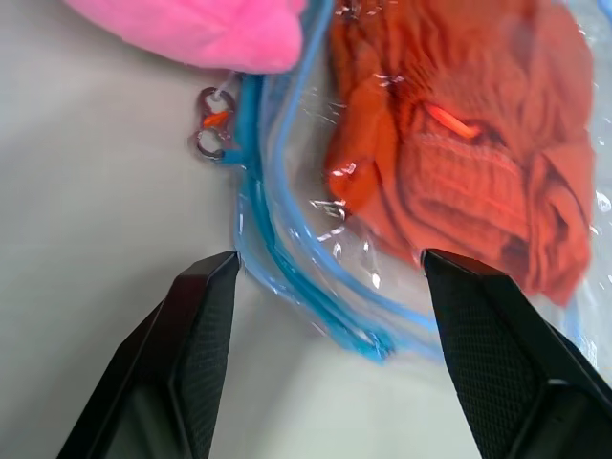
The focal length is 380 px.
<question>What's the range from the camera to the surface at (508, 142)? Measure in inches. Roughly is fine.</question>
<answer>approximately 6 inches</answer>
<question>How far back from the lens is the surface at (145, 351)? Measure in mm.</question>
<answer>approximately 62 millimetres</answer>
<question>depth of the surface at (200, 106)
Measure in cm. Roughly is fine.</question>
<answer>approximately 14 centimetres</answer>
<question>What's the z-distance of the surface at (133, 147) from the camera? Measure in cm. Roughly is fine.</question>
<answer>approximately 13 centimetres</answer>
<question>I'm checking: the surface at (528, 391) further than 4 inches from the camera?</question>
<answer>no</answer>
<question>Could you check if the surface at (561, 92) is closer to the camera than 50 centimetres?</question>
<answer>yes</answer>
